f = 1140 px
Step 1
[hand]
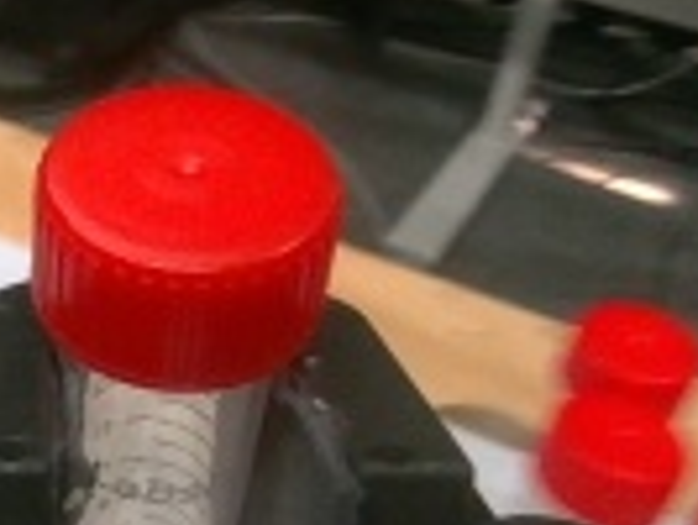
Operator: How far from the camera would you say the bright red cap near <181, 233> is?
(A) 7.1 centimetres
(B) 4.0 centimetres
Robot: A
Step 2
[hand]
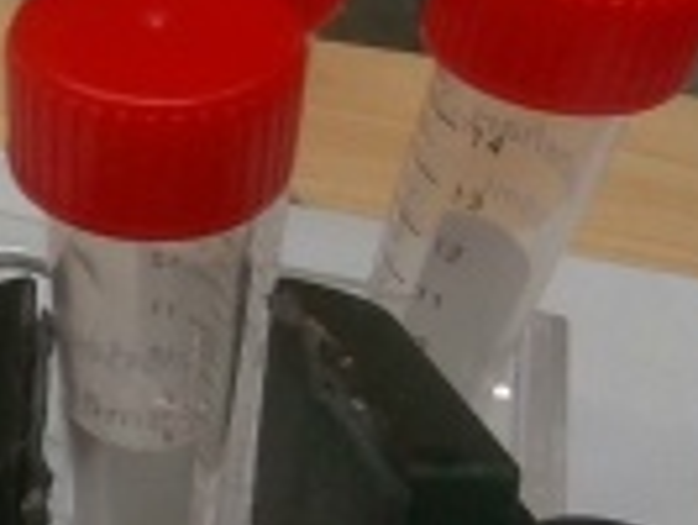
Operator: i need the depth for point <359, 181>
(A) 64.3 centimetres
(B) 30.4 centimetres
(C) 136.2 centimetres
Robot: B
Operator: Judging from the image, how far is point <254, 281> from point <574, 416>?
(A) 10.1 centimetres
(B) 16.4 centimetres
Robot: B
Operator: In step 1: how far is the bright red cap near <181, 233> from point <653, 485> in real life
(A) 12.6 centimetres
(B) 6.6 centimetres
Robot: A
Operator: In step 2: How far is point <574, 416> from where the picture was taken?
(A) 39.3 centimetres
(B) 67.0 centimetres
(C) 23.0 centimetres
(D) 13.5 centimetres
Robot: C
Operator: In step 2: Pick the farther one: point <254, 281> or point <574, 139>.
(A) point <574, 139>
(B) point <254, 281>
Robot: A
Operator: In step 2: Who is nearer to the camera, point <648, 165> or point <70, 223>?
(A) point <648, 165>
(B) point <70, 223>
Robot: B
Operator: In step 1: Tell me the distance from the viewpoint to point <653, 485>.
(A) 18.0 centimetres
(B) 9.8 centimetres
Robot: A
